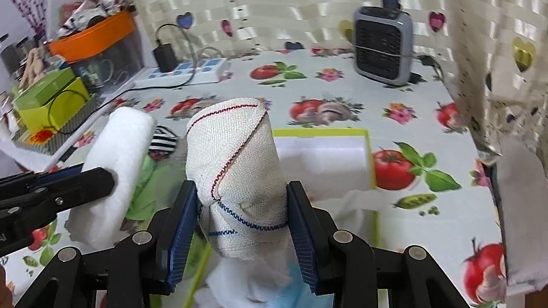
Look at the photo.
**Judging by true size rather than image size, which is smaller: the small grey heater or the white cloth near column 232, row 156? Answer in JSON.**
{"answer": "white cloth"}

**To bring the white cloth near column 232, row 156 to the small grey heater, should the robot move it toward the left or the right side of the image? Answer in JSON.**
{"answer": "right"}

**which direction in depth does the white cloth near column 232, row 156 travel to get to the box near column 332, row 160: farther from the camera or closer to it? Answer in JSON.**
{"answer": "farther"}

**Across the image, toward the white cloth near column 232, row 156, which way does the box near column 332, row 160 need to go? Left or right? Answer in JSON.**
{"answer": "left"}

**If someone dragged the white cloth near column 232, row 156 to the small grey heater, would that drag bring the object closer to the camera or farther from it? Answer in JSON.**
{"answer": "farther"}

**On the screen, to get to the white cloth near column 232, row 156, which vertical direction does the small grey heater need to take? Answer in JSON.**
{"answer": "down"}

